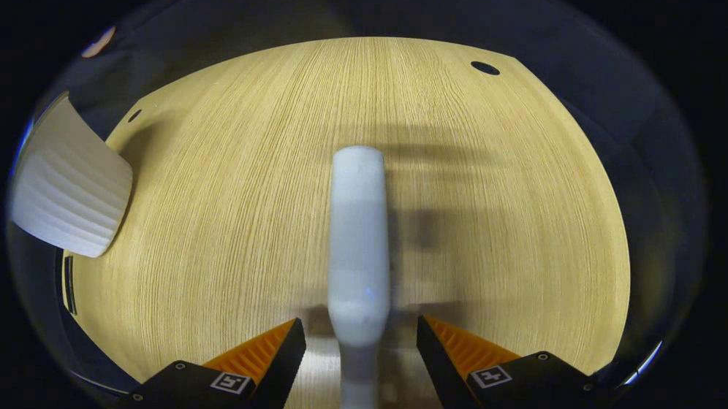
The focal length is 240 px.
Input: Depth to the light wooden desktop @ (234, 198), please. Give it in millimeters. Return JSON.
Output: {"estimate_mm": 188}
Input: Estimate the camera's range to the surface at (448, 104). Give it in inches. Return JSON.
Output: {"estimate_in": 9.4}
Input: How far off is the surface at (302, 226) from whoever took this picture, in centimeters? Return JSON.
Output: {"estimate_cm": 17.5}
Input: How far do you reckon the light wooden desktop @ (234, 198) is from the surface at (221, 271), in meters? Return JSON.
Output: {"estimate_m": 0.072}
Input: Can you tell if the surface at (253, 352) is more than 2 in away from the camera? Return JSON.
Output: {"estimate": true}
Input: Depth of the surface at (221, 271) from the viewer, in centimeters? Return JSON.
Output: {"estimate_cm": 15.8}
